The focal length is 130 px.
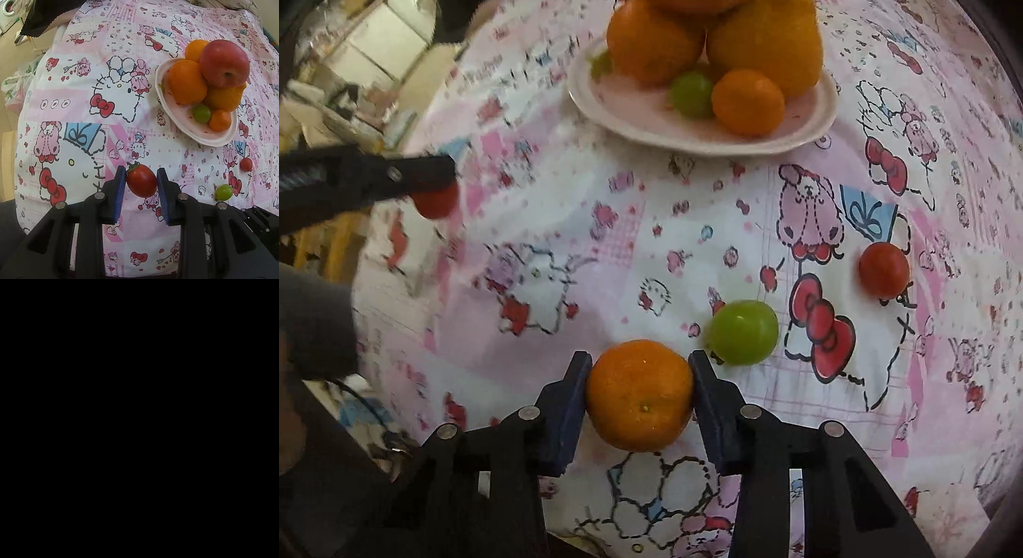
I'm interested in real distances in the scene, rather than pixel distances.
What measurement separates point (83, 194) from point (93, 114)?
4.44 inches

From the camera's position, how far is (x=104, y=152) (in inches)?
6.84

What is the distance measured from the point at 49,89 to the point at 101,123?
0.119 m

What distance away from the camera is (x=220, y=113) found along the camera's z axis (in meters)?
0.199

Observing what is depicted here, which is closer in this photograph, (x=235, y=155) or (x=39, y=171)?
(x=39, y=171)

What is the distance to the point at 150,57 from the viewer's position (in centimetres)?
23.7

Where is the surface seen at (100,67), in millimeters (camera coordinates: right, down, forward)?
(-70, -128, 207)

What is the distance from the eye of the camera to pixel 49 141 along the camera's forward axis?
0.155 meters

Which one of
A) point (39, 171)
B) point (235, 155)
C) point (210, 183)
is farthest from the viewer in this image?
point (235, 155)

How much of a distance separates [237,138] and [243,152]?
0.128ft

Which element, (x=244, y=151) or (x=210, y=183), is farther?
(x=244, y=151)

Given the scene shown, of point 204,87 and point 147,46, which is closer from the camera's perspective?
point 204,87

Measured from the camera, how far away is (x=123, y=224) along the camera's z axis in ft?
0.513

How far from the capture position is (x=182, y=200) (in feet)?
0.244

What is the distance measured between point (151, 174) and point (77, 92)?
169 millimetres

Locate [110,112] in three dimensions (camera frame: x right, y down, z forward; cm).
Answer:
(-4.2, -4.0, 18.9)

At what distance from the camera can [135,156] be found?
0.186 m

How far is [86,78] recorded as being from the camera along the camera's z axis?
0.642 ft

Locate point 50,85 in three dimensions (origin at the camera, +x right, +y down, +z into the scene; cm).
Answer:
(-15.8, -9.4, 18.0)

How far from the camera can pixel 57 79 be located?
184 mm

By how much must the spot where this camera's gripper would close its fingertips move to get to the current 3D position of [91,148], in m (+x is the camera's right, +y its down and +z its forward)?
(-0.066, -0.021, 0.038)

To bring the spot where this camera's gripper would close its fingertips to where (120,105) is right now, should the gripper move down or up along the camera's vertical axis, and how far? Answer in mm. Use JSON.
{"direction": "up", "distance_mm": 85}

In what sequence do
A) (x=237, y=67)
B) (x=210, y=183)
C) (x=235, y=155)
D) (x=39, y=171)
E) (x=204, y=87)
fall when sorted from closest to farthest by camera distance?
(x=237, y=67) → (x=39, y=171) → (x=204, y=87) → (x=210, y=183) → (x=235, y=155)

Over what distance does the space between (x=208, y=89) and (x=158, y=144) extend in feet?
0.453

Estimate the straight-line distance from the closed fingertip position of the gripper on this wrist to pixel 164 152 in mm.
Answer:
78

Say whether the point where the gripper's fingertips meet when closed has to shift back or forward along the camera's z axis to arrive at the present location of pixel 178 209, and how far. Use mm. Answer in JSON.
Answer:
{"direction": "back", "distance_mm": 60}

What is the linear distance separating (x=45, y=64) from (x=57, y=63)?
0.094 feet
